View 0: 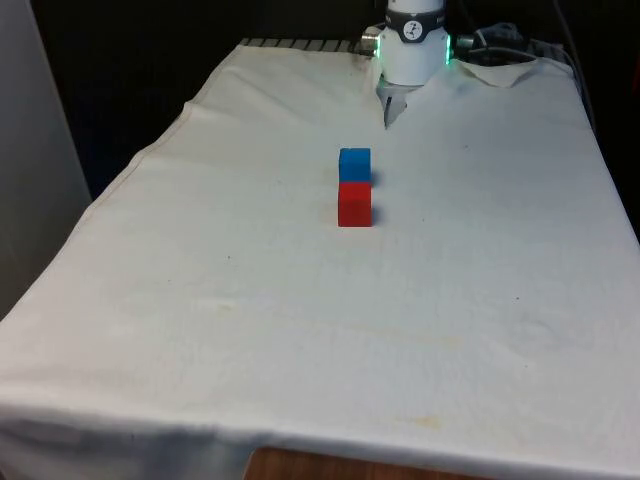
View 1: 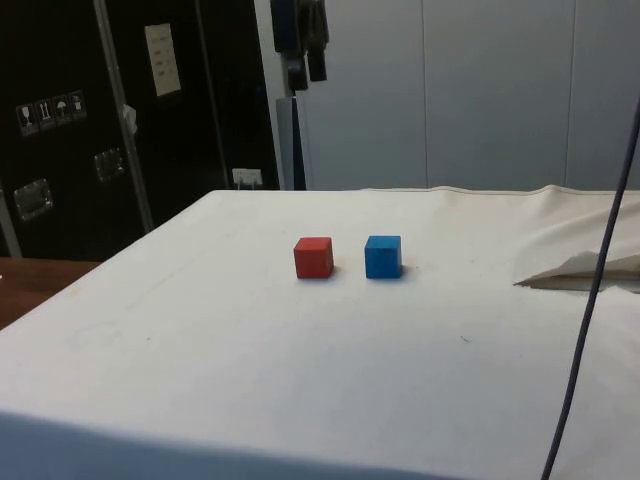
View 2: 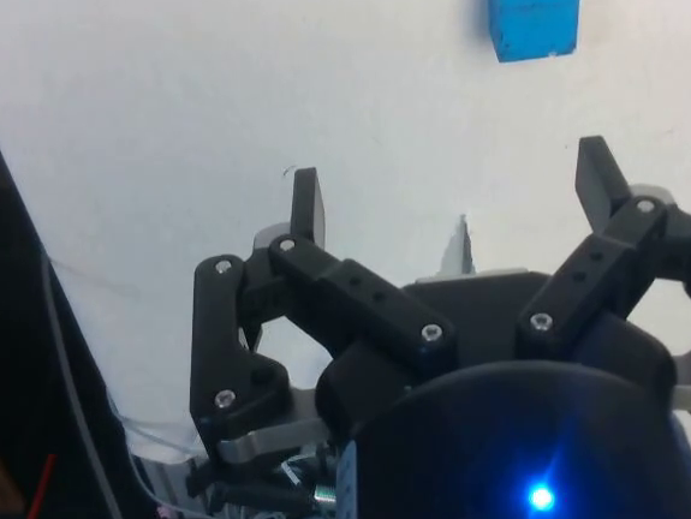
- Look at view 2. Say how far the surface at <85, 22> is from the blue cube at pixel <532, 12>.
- They're about 0.306m apart.
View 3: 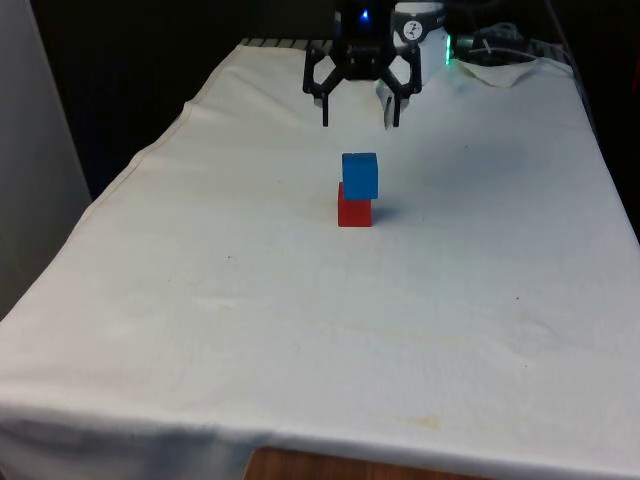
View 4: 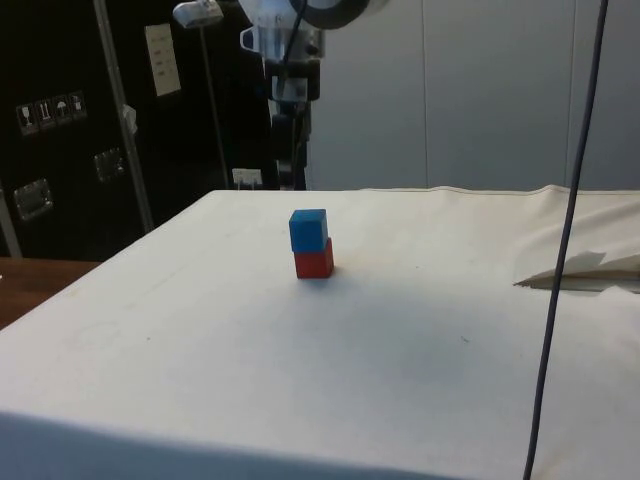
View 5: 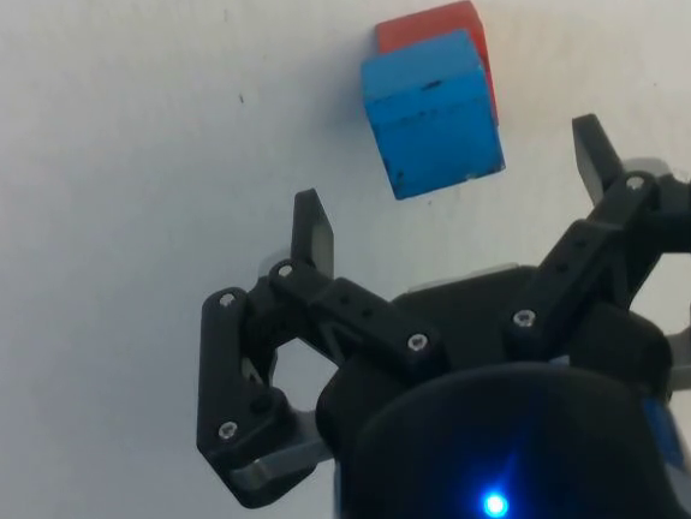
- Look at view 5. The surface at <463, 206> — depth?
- It's 0.435m away.
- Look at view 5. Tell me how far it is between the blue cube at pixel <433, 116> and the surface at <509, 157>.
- approx 0.134m
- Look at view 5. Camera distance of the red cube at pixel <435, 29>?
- 0.344m, roughly.
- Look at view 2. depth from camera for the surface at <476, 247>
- I'd say 0.656m.
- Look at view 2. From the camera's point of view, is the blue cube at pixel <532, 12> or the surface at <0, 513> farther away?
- Probably the surface at <0, 513>.
